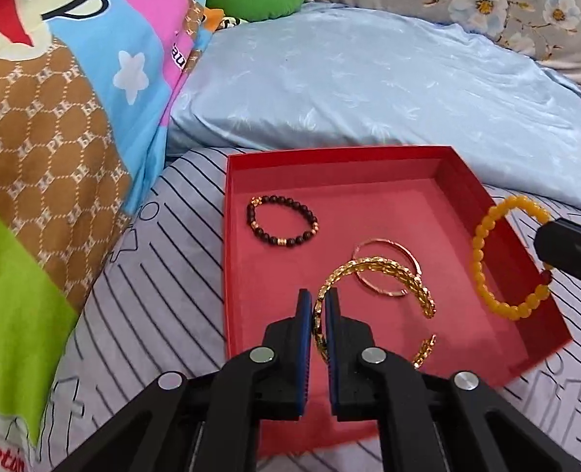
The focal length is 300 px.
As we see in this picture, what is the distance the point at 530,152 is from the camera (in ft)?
1.066

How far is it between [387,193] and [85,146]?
303mm

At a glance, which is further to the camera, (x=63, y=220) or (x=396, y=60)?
(x=396, y=60)

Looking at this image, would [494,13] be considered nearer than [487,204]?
No

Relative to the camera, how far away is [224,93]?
1.207 ft

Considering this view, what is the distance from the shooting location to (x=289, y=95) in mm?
362

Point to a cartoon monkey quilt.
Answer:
(26,73)

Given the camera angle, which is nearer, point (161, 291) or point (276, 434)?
point (276, 434)

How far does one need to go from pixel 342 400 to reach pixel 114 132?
11.88 inches

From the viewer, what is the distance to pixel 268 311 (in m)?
0.224

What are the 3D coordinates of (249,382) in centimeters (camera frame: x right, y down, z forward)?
(-1.1, 3.9, 7.2)

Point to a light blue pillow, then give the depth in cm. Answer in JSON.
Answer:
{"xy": [391, 88], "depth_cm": 40.3}

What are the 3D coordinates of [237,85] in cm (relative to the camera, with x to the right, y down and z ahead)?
(-8.0, -21.2, 38.3)

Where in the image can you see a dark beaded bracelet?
[281,222]

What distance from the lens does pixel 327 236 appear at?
0.268m

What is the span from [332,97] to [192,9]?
0.327 metres

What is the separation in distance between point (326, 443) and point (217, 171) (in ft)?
0.928

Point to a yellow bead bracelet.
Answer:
(502, 266)

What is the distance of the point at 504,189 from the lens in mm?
313

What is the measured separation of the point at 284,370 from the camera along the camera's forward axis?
0.261ft

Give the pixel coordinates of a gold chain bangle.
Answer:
(373, 265)

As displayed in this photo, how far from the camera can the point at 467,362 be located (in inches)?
7.44

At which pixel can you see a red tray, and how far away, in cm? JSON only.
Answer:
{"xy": [239, 243], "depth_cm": 26.2}
